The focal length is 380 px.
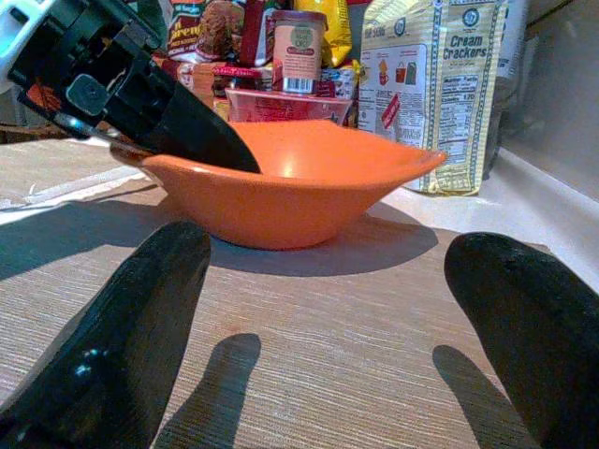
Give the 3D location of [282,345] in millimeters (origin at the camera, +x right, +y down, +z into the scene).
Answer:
(-7, 47, 140)

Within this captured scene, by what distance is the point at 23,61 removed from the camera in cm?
14.8

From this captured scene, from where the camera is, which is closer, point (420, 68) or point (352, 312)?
point (352, 312)

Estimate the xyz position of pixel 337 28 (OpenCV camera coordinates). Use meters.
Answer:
(0.045, -0.229, 0.450)

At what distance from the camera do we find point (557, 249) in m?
0.251

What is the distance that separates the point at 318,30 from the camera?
366mm

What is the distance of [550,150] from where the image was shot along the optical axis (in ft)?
1.161

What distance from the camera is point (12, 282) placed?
16.6 cm

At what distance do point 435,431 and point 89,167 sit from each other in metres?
0.366

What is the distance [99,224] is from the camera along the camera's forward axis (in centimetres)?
23.3

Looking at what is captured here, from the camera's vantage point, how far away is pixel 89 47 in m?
0.154

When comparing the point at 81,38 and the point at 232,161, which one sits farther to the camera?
the point at 232,161

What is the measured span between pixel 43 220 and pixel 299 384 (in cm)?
20.1

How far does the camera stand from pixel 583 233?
248 mm

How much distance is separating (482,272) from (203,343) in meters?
0.099

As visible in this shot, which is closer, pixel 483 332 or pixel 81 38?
pixel 483 332

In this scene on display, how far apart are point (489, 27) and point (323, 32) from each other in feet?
0.490

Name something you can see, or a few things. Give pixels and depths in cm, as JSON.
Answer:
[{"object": "bowl", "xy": [290, 187], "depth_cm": 15.1}]
